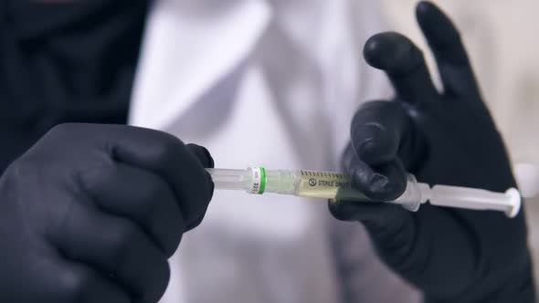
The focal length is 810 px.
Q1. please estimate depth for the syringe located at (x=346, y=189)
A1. 324 millimetres.

